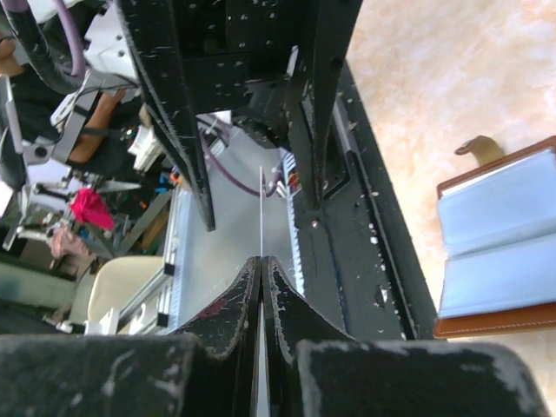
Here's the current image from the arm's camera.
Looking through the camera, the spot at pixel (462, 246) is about 30.9 centimetres away.
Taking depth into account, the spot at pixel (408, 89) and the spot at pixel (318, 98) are 30.4 centimetres apart.
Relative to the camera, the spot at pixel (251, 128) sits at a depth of 47.6 centimetres.
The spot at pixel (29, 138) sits 76.1 centimetres from the camera.
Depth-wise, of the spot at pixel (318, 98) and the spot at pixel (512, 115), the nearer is the spot at pixel (318, 98).
